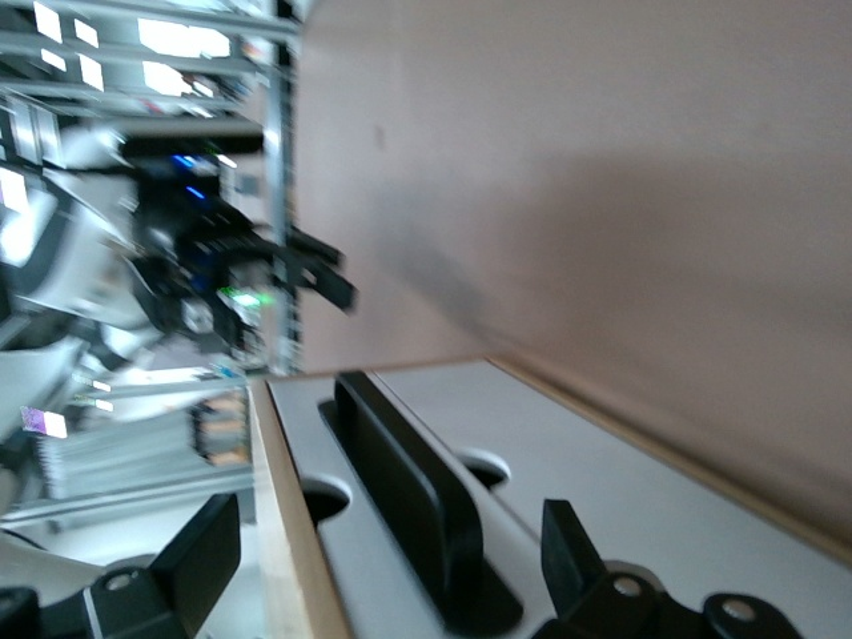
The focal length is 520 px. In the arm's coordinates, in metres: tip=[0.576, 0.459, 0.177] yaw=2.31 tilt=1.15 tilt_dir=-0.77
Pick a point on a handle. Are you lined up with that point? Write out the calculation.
Handle: at (413, 499)
Where the gripper would land if lowered vertically: (435, 499)
Offset right in the image ~ -0.019 m
Offset up in the image ~ -0.009 m
Image right, in the arm's axes = (cos(yaw), sin(yaw)) = (cos(2.31), sin(2.31)) = (-0.674, 0.739)
Image up, in the arm's axes = (-sin(yaw), cos(yaw)) = (-0.739, -0.674)
Move = offset right * image right + offset up * image up = -0.019 * (-0.674, 0.739) + (-0.009) * (-0.739, -0.674) = (0.019, -0.008) m
Goal = tip + move = (0.576, 0.459) + (0.019, -0.008) = (0.595, 0.451) m
Length of the move = sqrt(0.019**2 + (-0.008)**2) = 0.021 m
Lined up (within 0.02 m)? 0.021 >= 0.02, so no
